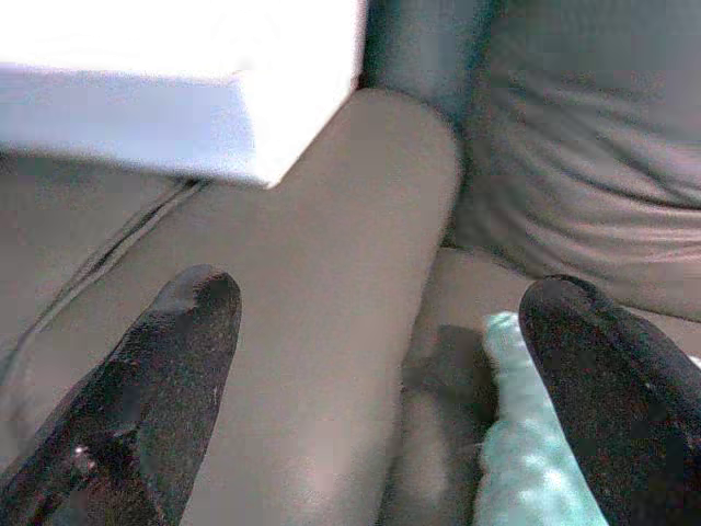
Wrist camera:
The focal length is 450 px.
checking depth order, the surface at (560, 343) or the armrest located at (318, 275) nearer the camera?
the surface at (560, 343)
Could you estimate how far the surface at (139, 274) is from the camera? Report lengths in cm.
30.9 centimetres
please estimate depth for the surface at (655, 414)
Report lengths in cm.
6.1 centimetres
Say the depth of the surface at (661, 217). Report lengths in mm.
538 millimetres
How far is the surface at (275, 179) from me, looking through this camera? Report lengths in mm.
385 millimetres
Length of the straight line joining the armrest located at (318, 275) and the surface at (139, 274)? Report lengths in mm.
126 millimetres
